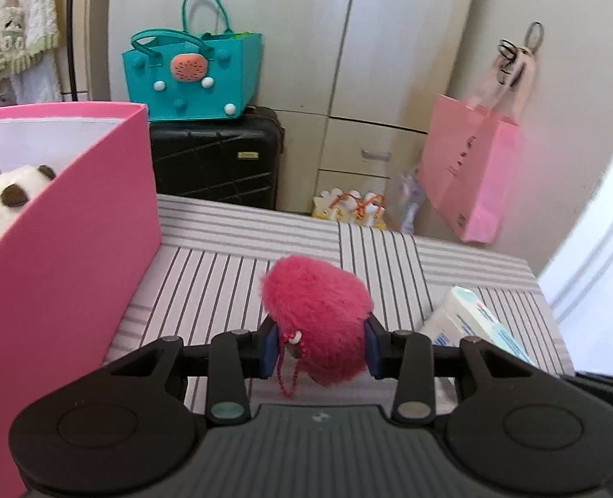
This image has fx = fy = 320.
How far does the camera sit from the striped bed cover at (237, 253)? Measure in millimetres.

240 millimetres.

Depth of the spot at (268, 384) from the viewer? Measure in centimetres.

Looks like 16.8 centimetres.

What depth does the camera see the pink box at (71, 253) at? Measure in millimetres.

Depth: 119 millimetres.

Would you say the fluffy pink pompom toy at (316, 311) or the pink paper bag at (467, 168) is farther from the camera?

That would be the pink paper bag.

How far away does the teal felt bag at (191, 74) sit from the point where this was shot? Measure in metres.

Close to 0.591 metres.

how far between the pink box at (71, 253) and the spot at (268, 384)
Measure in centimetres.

Looks like 12.5 centimetres.

